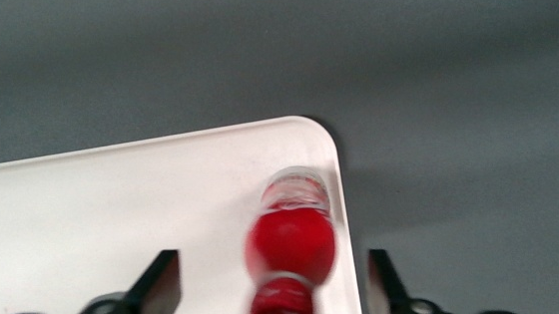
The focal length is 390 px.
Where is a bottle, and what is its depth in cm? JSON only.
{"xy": [289, 249], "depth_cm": 15.9}
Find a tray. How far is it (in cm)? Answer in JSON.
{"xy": [67, 227], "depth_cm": 32.2}
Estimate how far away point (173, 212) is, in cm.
31.7
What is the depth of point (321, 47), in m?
0.305
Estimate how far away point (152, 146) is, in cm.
31.4
